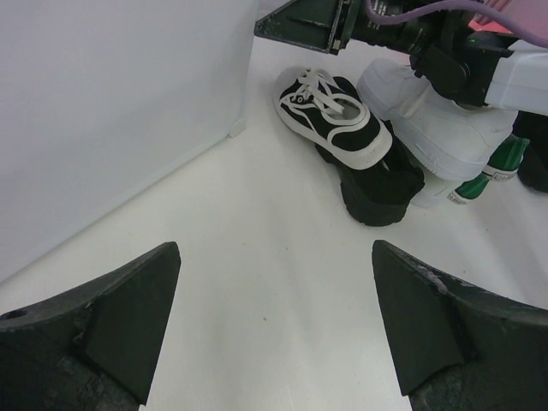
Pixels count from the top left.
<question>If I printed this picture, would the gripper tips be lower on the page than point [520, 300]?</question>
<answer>No.</answer>
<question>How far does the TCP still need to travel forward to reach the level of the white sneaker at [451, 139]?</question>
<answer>26.0 cm from the fingertips.</answer>
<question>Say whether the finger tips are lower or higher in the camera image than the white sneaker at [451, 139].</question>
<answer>The finger tips are lower in the camera image.</answer>
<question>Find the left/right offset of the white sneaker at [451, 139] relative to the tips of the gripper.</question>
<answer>Looks like 22.9 cm right.</answer>
